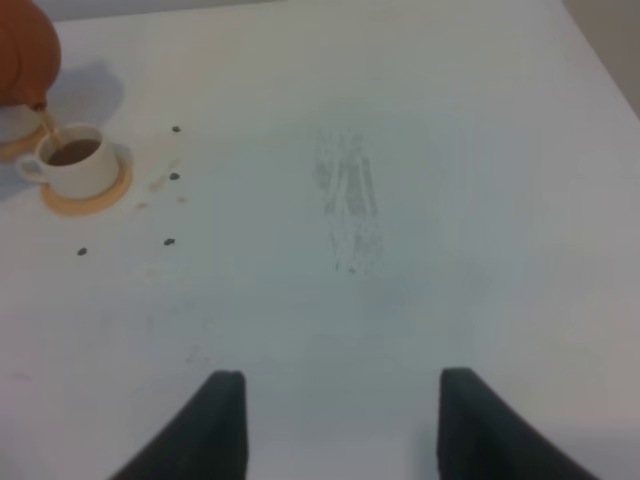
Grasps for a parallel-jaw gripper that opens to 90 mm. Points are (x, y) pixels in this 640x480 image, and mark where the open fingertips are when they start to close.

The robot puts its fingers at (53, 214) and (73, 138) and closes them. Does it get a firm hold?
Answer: Yes

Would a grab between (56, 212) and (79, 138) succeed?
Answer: Yes

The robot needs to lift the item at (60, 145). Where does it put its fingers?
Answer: [[39, 208], [138, 156]]

